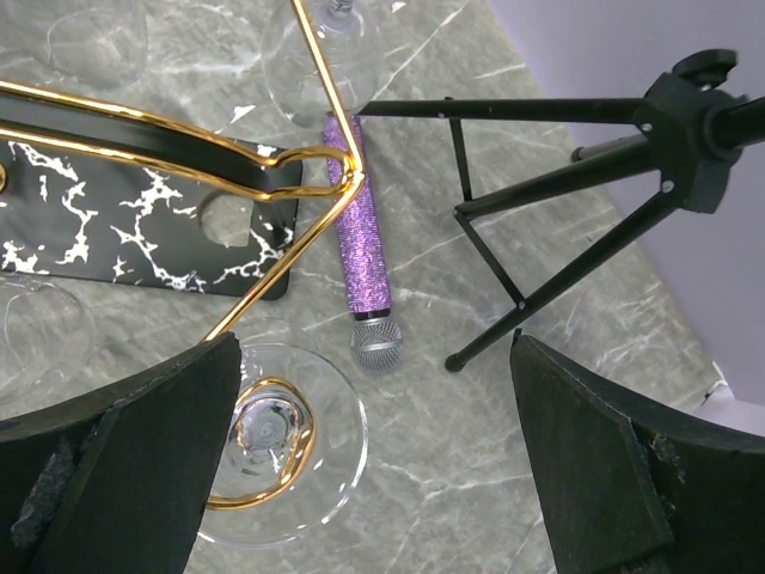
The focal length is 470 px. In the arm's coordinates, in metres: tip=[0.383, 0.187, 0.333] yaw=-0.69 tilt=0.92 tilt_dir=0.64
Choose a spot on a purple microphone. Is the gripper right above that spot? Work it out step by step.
Purple microphone: pixel (375, 335)
Where the gripper would land: (292, 307)
Gap right in the image ≈ 0.072 m
Gap up in the image ≈ -0.025 m
Image right, in the arm's axes = (cos(yaw), sin(yaw)) = (cos(-0.69), sin(-0.69)) = (0.771, -0.637)
Image up, in the arm's axes = (-sin(yaw), cos(yaw)) = (0.637, 0.771)
Move = gap right · image right + gap up · image up = 0.072 · (0.771, -0.637) + (-0.025) · (0.637, 0.771) = (0.040, -0.065) m
Goal = tip + move = (0.383, 0.187) + (0.040, -0.065) = (0.423, 0.122) m
Length of the move = √(0.040² + (-0.065)²) = 0.076 m
Lined up (within 0.02 m)? 0.076 ≥ 0.02, so no
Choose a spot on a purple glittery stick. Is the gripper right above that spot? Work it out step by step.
Purple glittery stick: pixel (367, 287)
Where the gripper would land: (292, 307)
Gap right in the image ≈ 0.066 m
Gap up in the image ≈ 0.019 m
Image right, in the arm's axes = (cos(yaw), sin(yaw)) = (cos(-0.69), sin(-0.69)) = (0.771, -0.637)
Image up, in the arm's axes = (-sin(yaw), cos(yaw)) = (0.637, 0.771)
Move = gap right · image right + gap up · image up = 0.066 · (0.771, -0.637) + 0.019 · (0.637, 0.771) = (0.063, -0.027) m
Goal = tip + move = (0.383, 0.187) + (0.063, -0.027) = (0.446, 0.160) m
Length of the move = √(0.063² + (-0.027)²) = 0.069 m
Lined up (within 0.02 m)? 0.069 ≥ 0.02, so no
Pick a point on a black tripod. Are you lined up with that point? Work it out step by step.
Black tripod: pixel (695, 126)
Where the gripper would land: (292, 307)
Gap right in the image ≈ 0.159 m
Gap up in the image ≈ 0.092 m
Image right, in the arm's axes = (cos(yaw), sin(yaw)) = (cos(-0.69), sin(-0.69)) = (0.771, -0.637)
Image up, in the arm's axes = (-sin(yaw), cos(yaw)) = (0.637, 0.771)
Move = gap right · image right + gap up · image up = 0.159 · (0.771, -0.637) + 0.092 · (0.637, 0.771) = (0.181, -0.030) m
Goal = tip + move = (0.383, 0.187) + (0.181, -0.030) = (0.564, 0.157) m
Length of the move = √(0.181² + (-0.030)²) = 0.183 m
Lined up (within 0.02 m)? 0.183 ≥ 0.02, so no
